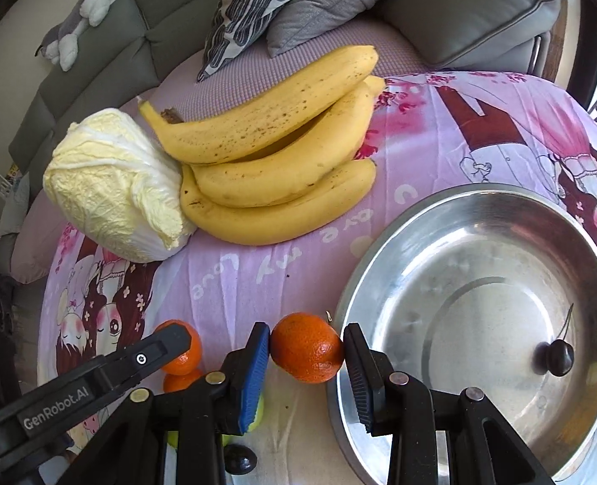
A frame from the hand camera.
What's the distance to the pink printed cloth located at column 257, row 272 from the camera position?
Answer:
0.211 m
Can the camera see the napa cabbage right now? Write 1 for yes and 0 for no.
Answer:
1
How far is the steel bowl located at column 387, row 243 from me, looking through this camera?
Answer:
0.153 m
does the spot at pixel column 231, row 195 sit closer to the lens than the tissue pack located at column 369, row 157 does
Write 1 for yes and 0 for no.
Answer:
I can't spot any tissue pack.
